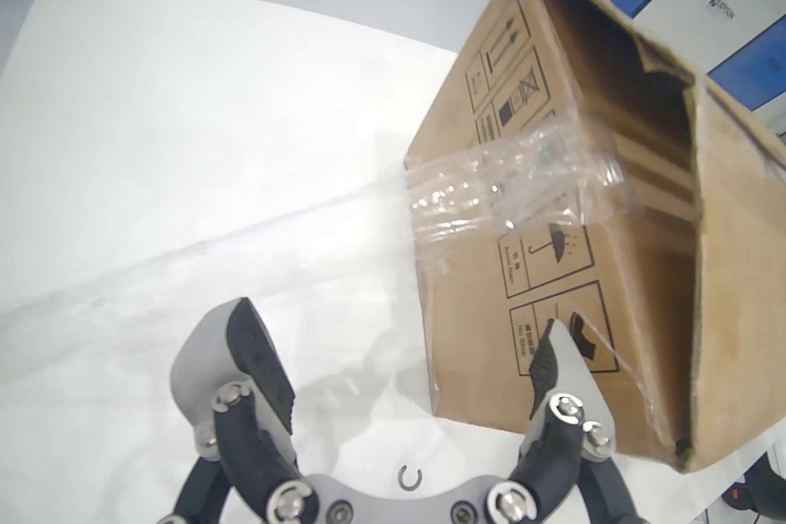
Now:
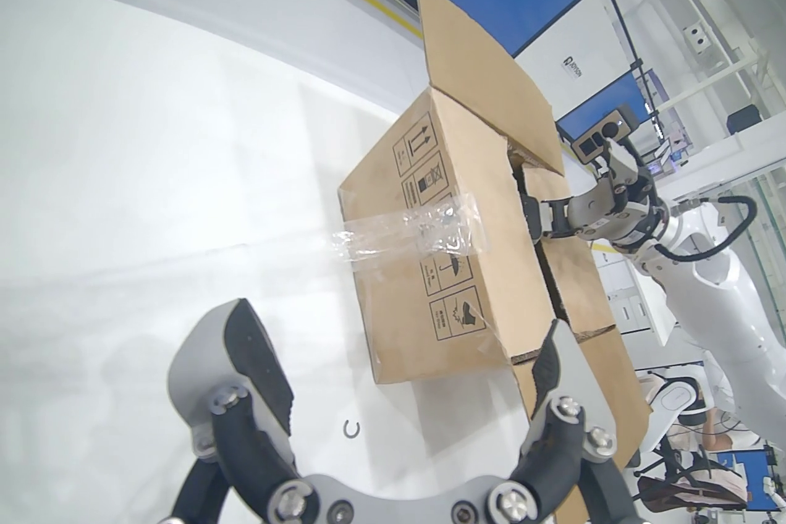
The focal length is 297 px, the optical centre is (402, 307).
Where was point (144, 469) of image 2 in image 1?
[149, 502]
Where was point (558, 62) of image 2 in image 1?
[702, 4]
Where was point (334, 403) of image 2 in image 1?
[387, 441]
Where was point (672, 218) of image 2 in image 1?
out of view
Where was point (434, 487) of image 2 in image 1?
out of view
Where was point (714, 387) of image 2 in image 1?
out of view
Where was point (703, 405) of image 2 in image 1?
out of view
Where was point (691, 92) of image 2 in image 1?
out of view
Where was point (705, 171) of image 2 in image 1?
out of view
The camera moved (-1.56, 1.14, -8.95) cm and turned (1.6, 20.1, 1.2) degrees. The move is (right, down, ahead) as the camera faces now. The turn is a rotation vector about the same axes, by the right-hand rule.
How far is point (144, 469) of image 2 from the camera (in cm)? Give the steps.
Match in image 1: (149, 502)
Lens distortion: too large to triangulate
Depth: about 18.5 cm
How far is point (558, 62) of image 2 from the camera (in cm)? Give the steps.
Match in image 1: (702, 4)
Lens distortion: too large to triangulate
Depth: about 279.2 cm
